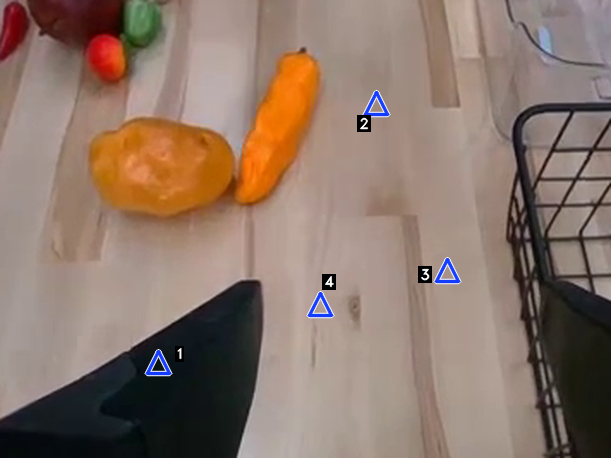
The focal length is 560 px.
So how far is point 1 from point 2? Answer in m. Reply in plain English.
Taking depth into account, point 1 and point 2 are 0.394 m apart.
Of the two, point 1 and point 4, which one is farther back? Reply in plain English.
Ranking point 1 and point 4 by depth, the farther comes out as point 4.
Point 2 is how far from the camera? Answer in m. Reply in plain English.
The camera sees point 2 at a depth of 0.442 m.
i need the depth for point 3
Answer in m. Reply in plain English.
The z-distance from the camera to point 3 is 0.379 m.
